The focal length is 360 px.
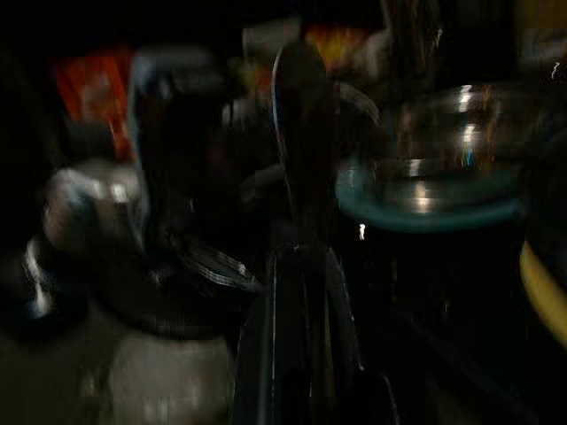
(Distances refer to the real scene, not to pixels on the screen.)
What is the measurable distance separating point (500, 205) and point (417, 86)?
361mm

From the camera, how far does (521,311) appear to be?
194mm

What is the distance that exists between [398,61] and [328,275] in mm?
561

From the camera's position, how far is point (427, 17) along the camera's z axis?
501 millimetres

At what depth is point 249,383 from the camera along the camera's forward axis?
63 millimetres

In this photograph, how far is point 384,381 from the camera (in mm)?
61

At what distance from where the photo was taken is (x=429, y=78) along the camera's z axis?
1.764 ft

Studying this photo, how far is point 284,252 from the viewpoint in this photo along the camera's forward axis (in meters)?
0.096

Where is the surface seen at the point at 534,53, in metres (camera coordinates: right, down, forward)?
(0.373, -0.227, 0.526)

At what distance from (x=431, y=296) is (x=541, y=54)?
0.494 m

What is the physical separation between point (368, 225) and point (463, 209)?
8.4cm

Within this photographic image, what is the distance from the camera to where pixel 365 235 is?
1.049 feet

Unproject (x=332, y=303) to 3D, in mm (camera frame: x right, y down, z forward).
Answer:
(11, 21, 79)

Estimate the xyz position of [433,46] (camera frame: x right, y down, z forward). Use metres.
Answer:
(0.219, -0.233, 0.515)

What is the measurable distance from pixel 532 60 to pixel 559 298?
50.7cm

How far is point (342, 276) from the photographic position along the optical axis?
8.4cm

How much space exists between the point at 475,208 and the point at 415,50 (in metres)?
0.366

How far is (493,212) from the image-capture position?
248 millimetres
